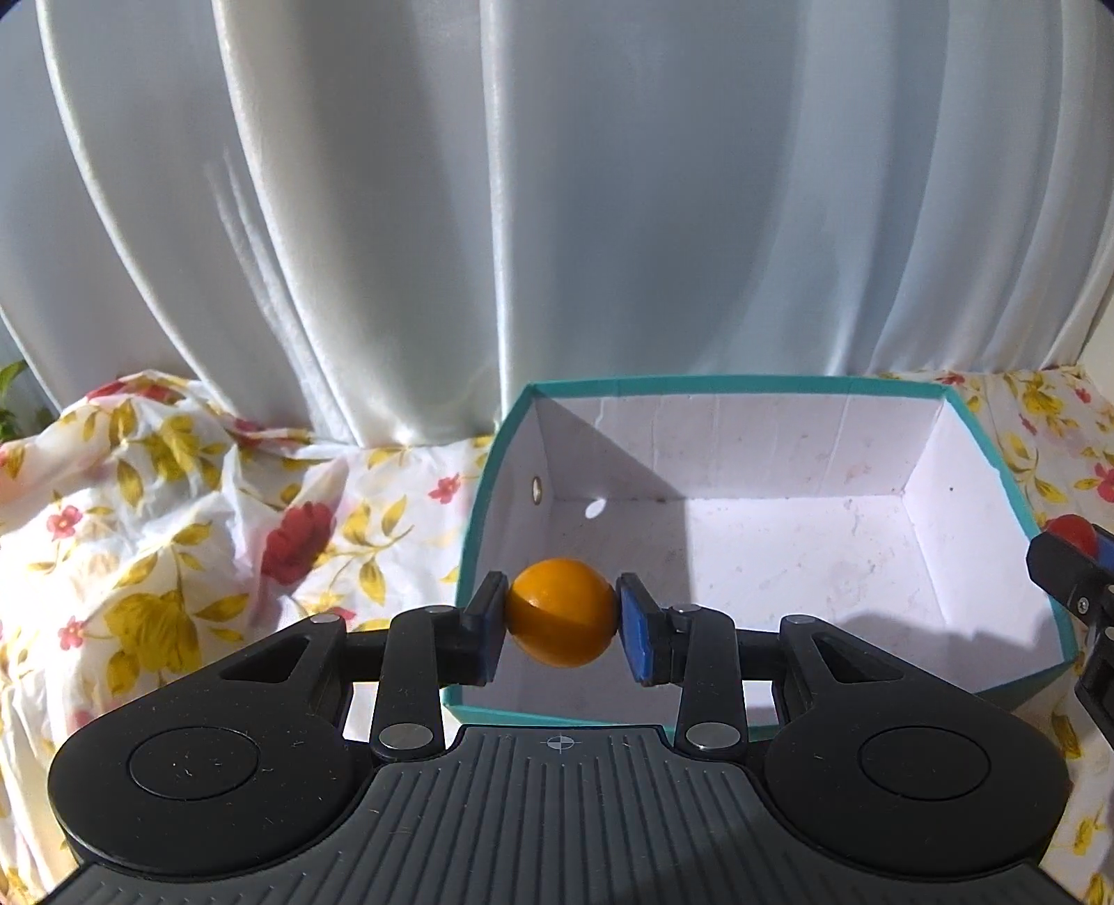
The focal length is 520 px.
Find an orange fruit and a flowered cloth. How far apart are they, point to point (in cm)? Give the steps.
Orange fruit: pixel (558, 610), depth ≈ 11.5 cm
Flowered cloth: pixel (168, 529), depth ≈ 31.9 cm
Gap in the image plane ≈ 30.2 cm
Depth gap = 31.9 - 11.5 = 20.4 cm
Total distance = √(gap in the image plane² + depth gap²) = √(30.2² + 20.4²) = 36.4 cm
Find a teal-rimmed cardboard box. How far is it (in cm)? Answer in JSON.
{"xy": [864, 504], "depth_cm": 34.5}
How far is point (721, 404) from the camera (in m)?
0.312
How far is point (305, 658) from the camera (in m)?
0.077
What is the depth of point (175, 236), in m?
0.296
